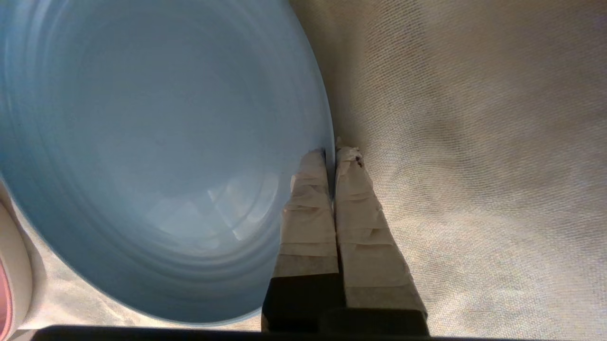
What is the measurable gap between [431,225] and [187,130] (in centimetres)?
12.4

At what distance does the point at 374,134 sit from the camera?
11.2 centimetres

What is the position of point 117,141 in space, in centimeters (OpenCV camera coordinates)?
(-11.0, -1.7, 17.5)

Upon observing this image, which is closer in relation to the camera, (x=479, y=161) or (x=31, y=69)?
(x=479, y=161)

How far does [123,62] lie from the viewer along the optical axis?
0.155 m

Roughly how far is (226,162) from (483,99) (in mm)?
116

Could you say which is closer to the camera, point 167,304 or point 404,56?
point 404,56

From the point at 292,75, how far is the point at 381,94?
38 millimetres

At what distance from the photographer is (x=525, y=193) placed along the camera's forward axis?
9.4cm

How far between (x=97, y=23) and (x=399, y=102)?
0.499 ft

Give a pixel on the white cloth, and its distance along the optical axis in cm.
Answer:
[473,166], 9.9 cm

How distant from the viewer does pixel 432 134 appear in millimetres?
102

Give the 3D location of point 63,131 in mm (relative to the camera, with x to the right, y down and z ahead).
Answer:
(-146, -24, 180)

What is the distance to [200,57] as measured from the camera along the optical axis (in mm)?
139

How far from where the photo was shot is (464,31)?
8.8 centimetres

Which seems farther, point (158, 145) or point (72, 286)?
point (72, 286)

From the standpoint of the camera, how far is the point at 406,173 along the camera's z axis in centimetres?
11.3

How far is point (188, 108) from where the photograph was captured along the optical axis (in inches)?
5.96
